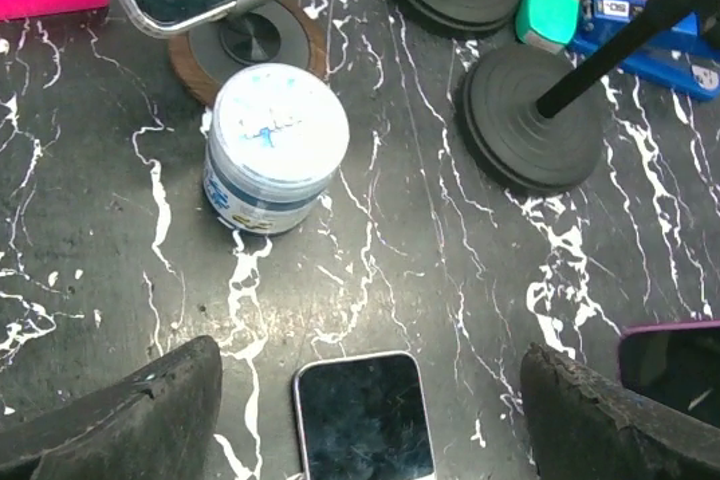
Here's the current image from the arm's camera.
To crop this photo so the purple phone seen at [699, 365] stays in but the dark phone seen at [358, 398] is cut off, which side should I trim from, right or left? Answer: Left
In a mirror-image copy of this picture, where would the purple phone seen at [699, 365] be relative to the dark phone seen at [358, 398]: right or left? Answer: Left
